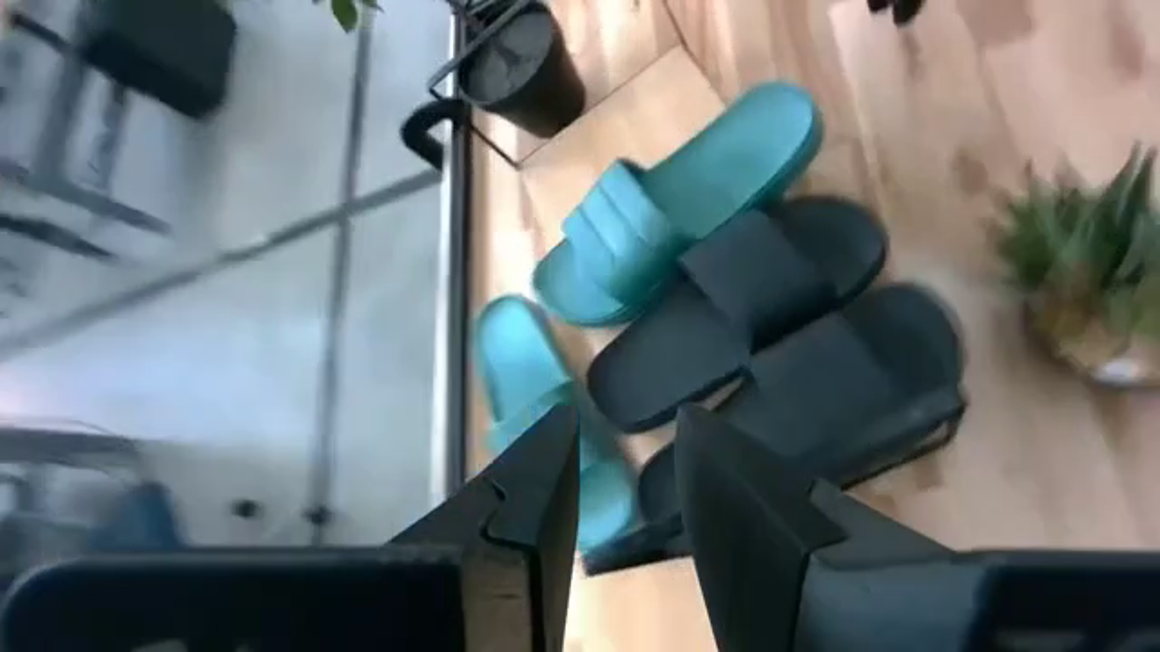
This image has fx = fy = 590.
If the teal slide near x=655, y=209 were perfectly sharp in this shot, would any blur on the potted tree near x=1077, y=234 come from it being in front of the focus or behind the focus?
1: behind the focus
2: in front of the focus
2
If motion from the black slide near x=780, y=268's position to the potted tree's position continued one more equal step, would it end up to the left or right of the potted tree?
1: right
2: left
1
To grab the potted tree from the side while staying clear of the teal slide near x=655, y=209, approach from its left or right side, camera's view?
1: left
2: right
2
